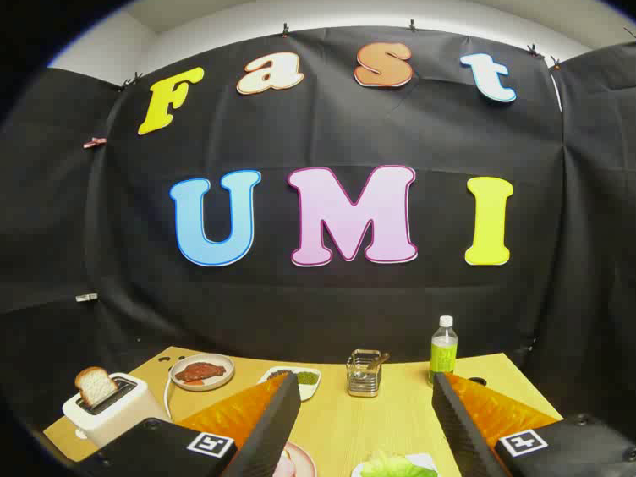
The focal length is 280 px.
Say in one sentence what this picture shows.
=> The picture shows a gripper in front of a table with food, a toaster and a bottle, with a black backdrop reading "Fast UMI" behind it.
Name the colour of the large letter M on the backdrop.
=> Light purple or pink
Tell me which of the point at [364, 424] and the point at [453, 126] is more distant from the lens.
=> The point at [453, 126]
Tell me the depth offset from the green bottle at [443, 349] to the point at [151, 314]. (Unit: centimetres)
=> 41.7 cm
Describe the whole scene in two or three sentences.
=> A light wooden table holds a white toaster with bread in it, a plate and dishes of food, a clear container and a bottle. Behind it hangs a black cloth with large colourful letters spelling "Fast UMI". The two jaws of a gripper, with orange parts and black-and-white markers, reach in from the bottom of the view.
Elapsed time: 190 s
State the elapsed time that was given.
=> The elapsed time given is 190 seconds.
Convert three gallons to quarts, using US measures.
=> Three US gallons is 12 quarts.
